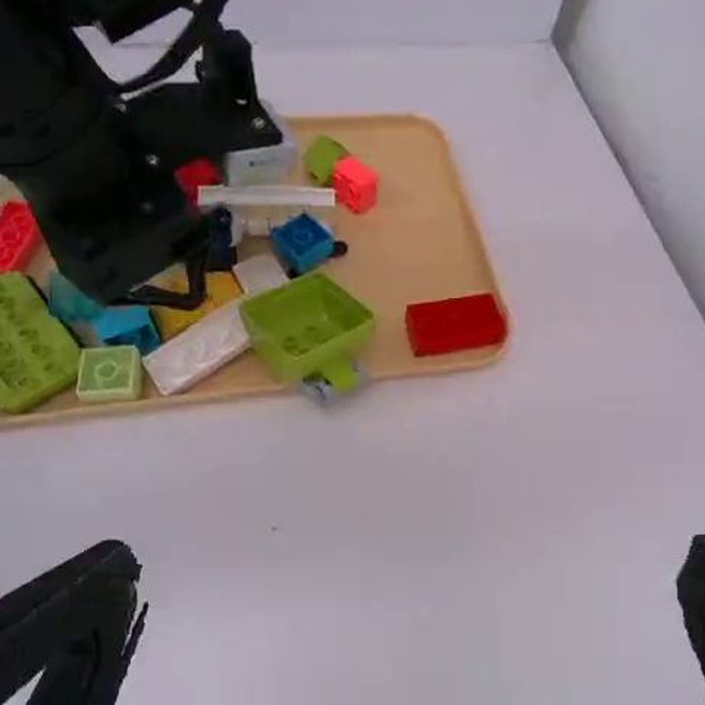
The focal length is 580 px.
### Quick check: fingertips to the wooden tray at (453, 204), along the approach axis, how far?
0.426 meters

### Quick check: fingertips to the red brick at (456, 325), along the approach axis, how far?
0.299 meters

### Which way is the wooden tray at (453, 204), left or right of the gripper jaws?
right

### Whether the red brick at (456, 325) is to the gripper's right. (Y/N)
Y

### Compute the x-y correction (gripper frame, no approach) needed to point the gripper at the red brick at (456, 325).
right by 0.031 meters, then down by 0.080 meters

